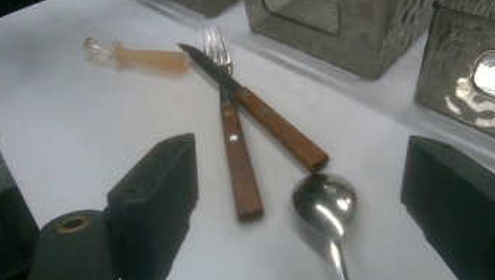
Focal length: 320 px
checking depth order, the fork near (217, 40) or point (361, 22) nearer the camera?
point (361, 22)

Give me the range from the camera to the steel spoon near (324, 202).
approx. 181mm

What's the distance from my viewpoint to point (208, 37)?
approx. 337mm

